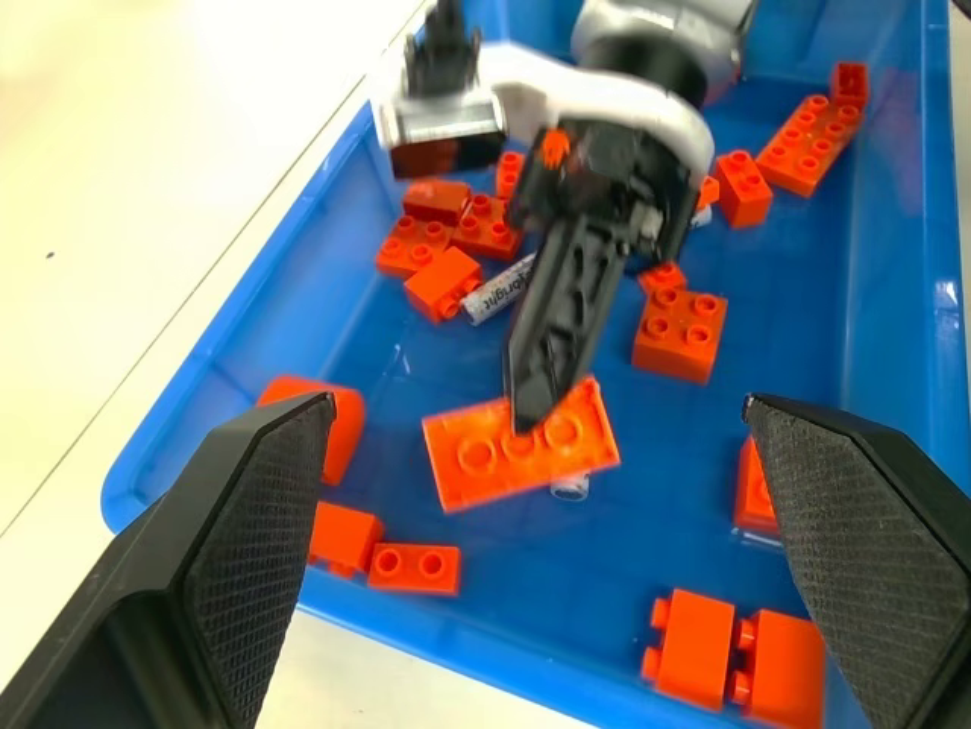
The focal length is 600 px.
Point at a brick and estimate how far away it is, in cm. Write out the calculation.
Location: (519, 441)
Edges: (432, 466), (609, 422)
Span in the image = sqrt((609 - 432)^2 + (466 - 422)^2) = 182 px
Actual span: about 5.5 cm
Depth = focal length * actual span / span in the image = 600 * 5.5 / 182 = 18.1 cm
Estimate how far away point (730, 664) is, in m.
0.173
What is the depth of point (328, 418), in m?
0.097
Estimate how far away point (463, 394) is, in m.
0.245
